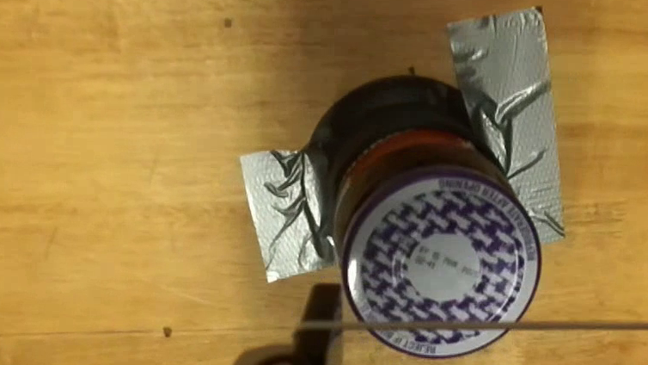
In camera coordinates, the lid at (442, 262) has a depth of 20 centimeters.
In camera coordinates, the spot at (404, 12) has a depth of 31 centimeters.
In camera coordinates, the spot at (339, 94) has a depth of 32 centimeters.
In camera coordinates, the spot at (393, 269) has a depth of 20 centimeters.
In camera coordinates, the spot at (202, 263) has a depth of 35 centimeters.
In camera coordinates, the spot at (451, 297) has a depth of 20 centimeters.
